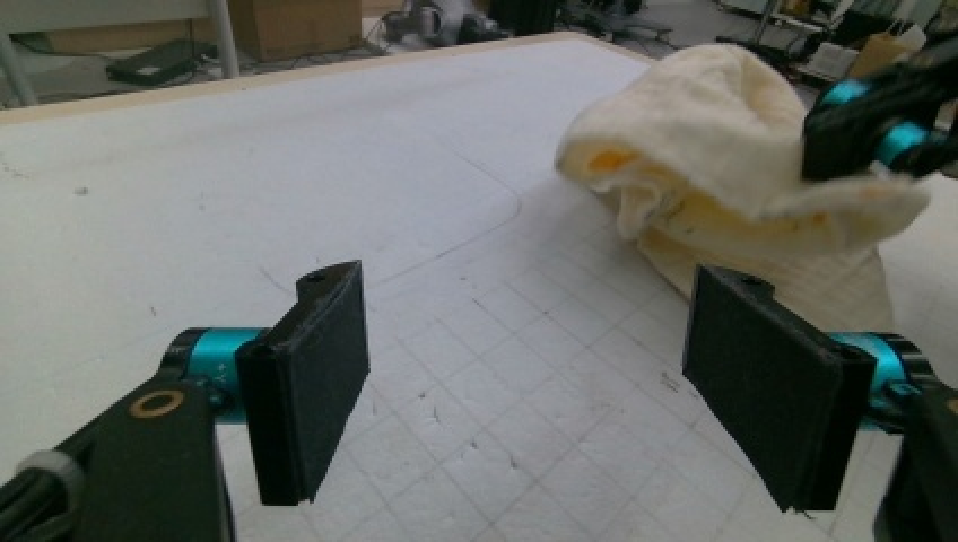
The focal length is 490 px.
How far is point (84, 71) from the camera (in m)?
1.82
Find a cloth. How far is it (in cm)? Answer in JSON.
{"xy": [683, 145], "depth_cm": 20.2}
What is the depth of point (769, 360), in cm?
7.8
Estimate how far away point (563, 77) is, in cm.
46.5
